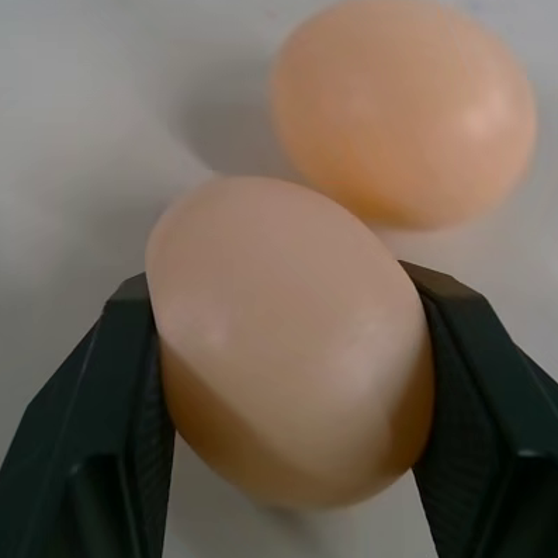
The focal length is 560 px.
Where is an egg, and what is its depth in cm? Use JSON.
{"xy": [295, 356], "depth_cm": 6.7}
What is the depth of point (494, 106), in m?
0.09
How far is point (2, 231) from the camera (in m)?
0.12
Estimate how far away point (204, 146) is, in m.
0.13
